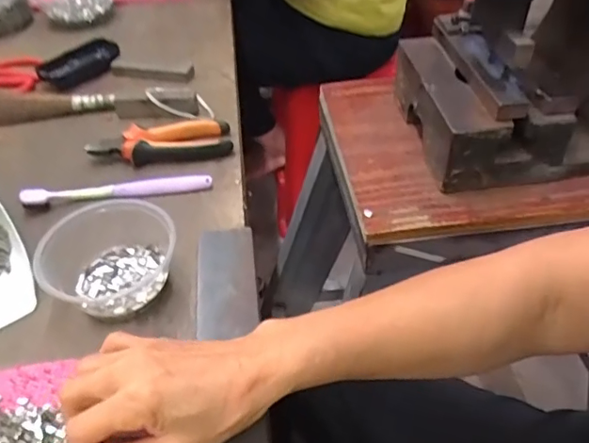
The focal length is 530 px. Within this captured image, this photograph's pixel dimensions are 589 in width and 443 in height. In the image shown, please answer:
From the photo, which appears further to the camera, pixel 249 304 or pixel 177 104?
pixel 177 104

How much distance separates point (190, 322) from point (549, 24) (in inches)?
22.53

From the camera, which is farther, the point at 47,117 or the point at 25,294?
the point at 47,117

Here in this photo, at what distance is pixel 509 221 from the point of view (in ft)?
1.783

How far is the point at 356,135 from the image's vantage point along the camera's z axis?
0.653 meters

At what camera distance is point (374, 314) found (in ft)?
1.136

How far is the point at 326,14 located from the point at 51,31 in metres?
0.531

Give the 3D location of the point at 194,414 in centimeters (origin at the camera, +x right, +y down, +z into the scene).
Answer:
(-5.6, 10.8, 29.5)

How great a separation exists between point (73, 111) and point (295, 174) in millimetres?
758

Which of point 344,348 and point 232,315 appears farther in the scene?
point 232,315

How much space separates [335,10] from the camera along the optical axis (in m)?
1.055

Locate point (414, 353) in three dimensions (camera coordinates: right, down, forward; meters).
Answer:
(0.078, 0.087, 0.344)

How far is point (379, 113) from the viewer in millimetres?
685

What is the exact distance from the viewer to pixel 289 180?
4.573 ft

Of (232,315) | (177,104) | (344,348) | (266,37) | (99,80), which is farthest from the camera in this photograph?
(266,37)

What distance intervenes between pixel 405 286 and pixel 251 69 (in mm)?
1093

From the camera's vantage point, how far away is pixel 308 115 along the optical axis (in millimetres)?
1196

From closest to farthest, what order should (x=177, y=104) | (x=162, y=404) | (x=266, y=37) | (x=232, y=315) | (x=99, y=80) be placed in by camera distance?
(x=162, y=404) < (x=232, y=315) < (x=177, y=104) < (x=99, y=80) < (x=266, y=37)

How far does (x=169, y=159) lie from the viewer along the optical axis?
56.1 cm

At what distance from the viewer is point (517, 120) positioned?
526 mm

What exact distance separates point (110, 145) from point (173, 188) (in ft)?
0.320

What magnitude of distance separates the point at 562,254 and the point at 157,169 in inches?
15.58

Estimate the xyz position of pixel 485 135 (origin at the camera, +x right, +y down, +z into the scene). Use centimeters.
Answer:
(19.0, -8.6, 52.4)
